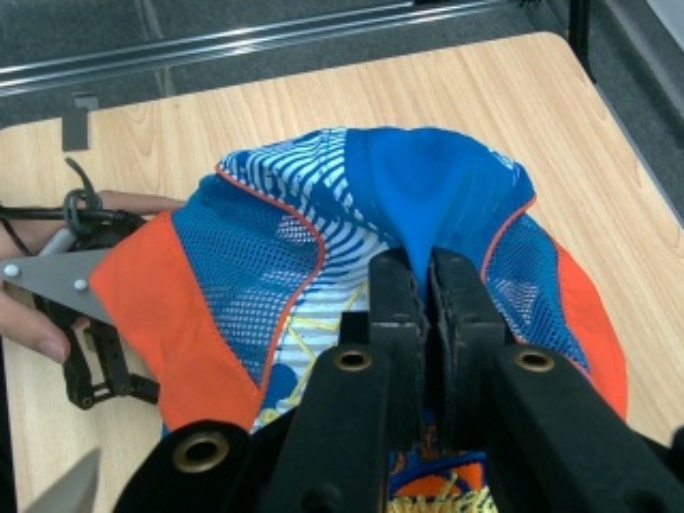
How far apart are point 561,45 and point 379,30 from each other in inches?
38.03

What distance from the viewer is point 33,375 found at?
35.7cm

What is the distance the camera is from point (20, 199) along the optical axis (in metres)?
0.412

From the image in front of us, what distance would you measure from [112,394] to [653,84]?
63.36 inches

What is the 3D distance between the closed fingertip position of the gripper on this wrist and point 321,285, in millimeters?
34

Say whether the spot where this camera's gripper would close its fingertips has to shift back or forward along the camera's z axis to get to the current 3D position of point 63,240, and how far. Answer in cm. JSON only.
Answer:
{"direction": "forward", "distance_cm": 15.9}

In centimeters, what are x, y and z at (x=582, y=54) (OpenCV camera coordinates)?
(67.0, -56.4, 124.0)

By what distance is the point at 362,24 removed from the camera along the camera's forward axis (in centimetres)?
135.1

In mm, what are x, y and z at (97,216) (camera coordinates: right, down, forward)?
(-136, -22, 269)

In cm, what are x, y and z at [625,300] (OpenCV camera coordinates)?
(25.9, 4.0, 40.4)

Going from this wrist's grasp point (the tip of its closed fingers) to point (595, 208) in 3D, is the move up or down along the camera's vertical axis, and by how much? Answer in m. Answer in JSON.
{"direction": "up", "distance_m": 0.056}

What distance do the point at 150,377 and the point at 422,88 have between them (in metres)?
0.368

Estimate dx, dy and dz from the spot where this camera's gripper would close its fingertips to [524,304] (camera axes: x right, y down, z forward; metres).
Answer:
(0.036, 0.006, 0.021)

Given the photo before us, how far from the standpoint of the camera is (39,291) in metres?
0.228

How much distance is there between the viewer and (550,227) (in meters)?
0.427

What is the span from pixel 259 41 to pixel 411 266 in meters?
1.357

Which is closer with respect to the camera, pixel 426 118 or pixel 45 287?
pixel 45 287

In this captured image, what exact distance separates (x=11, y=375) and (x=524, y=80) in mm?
542

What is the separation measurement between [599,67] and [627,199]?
1145 mm

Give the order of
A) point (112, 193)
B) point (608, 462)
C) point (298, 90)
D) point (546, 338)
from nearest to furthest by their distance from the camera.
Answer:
1. point (608, 462)
2. point (546, 338)
3. point (112, 193)
4. point (298, 90)

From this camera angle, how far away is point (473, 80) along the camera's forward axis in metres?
0.488

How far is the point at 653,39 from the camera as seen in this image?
132.4 centimetres

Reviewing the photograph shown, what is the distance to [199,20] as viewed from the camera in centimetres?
130.3

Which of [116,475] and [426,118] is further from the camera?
[426,118]

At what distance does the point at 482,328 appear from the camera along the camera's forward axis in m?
0.075

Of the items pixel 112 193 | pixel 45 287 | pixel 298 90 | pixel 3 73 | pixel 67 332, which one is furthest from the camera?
pixel 3 73

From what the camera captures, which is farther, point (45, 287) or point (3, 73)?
point (3, 73)
